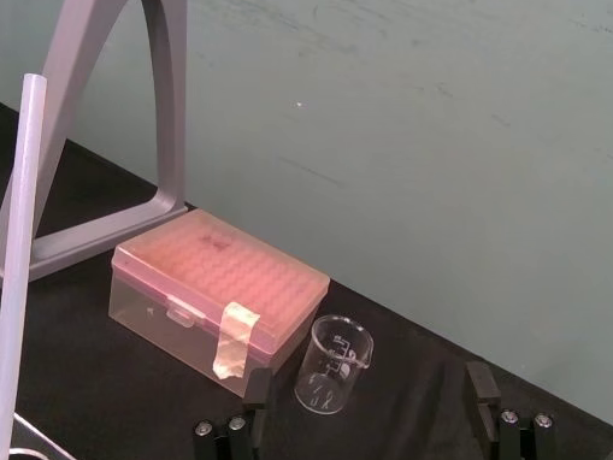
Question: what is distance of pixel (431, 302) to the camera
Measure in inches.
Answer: 27 inches

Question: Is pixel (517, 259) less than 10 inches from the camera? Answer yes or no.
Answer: no

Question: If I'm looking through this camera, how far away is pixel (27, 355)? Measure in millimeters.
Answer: 276 millimeters

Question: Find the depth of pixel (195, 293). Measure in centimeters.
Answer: 28 centimeters

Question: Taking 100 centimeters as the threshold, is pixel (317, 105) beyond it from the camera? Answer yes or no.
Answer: no

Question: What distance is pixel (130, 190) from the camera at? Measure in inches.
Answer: 18 inches

